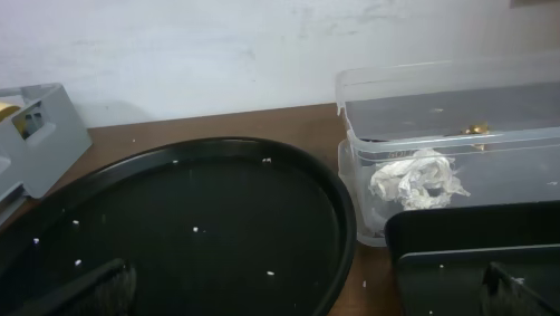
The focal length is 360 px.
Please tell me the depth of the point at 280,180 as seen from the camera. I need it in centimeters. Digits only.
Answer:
42.8
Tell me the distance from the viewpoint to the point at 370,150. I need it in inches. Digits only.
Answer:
10.7
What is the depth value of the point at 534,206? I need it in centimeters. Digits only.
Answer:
27.7
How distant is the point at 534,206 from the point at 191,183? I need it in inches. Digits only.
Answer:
14.1
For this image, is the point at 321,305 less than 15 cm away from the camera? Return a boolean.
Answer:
False
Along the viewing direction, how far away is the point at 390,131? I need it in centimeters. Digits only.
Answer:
46.6
